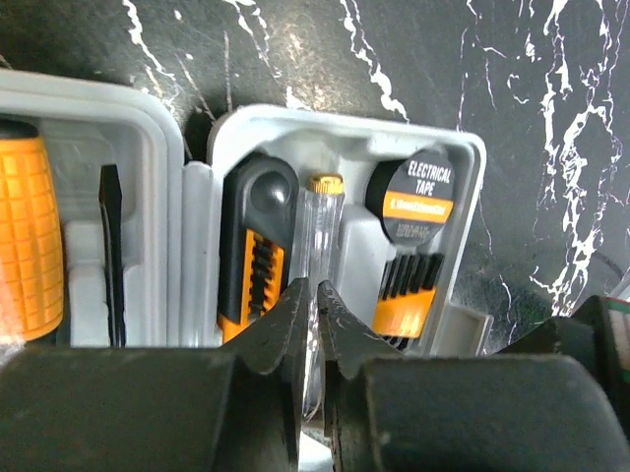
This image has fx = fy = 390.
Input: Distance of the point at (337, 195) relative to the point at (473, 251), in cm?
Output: Around 12.4 centimetres
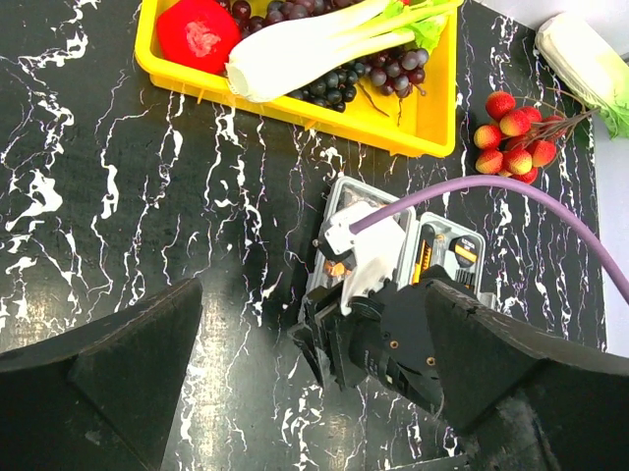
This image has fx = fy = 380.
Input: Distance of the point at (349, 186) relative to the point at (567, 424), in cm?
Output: Around 40.4 centimetres
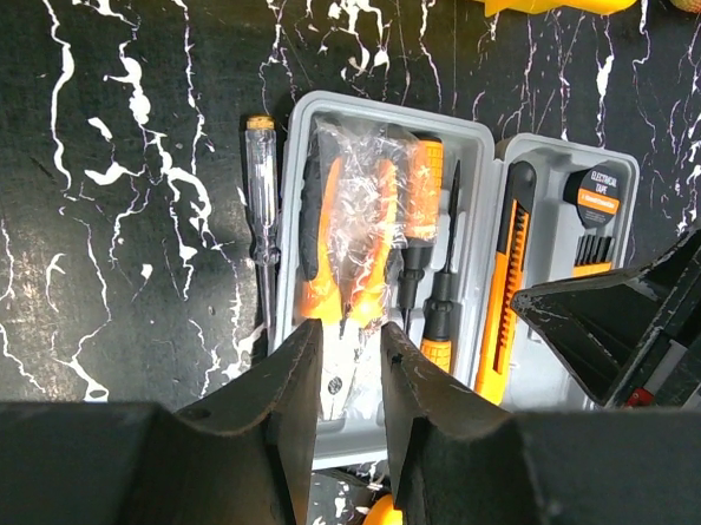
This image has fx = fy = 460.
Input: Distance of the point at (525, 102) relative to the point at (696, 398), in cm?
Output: Around 19.9 centimetres
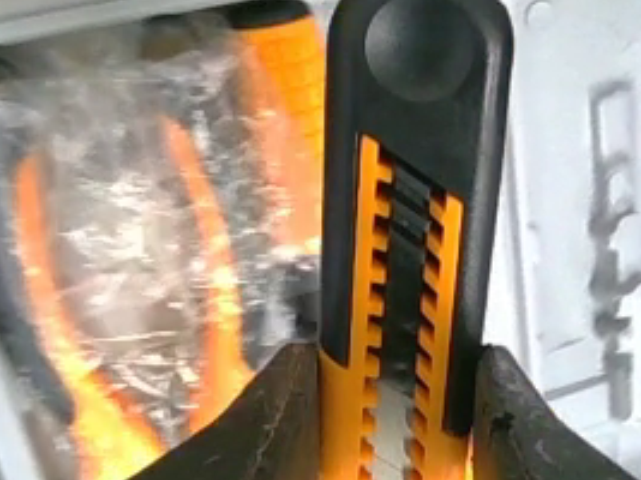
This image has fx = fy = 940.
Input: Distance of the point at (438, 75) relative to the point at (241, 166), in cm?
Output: Around 8.8 centimetres
